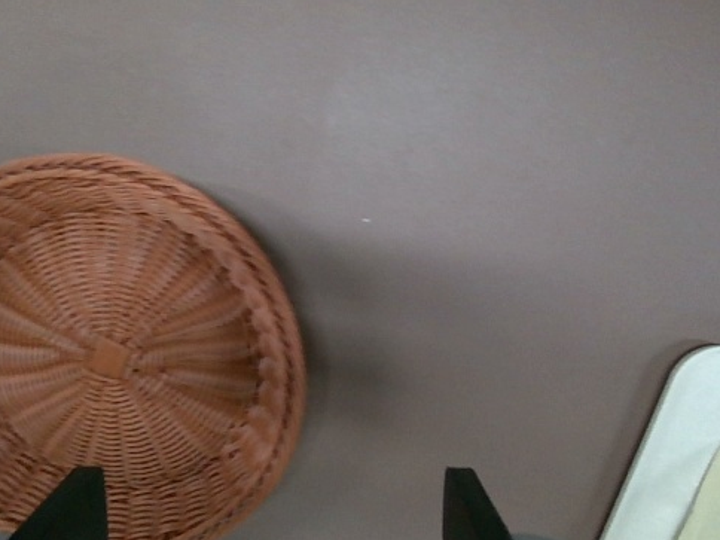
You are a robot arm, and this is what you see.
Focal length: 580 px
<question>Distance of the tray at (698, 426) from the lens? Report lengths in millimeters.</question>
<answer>437mm</answer>
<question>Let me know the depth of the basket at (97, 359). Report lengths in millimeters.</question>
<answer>416mm</answer>
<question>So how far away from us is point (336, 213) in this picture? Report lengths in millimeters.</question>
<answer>414mm</answer>
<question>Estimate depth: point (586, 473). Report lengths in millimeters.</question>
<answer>447mm</answer>
